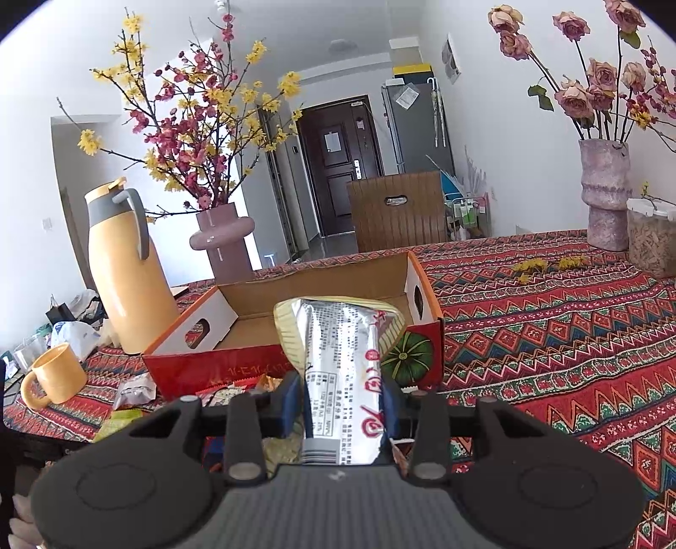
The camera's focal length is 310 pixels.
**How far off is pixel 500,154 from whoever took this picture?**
Looking through the camera, pixel 500,154 is about 1.41 metres away.

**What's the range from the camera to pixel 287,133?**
The camera sees pixel 287,133 at a depth of 0.73 metres.

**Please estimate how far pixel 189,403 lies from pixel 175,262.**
A string stretched from pixel 189,403 to pixel 175,262 would measure 3.48 metres.

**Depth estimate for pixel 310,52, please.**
From where the picture was taken, pixel 310,52 is about 3.00 metres away.

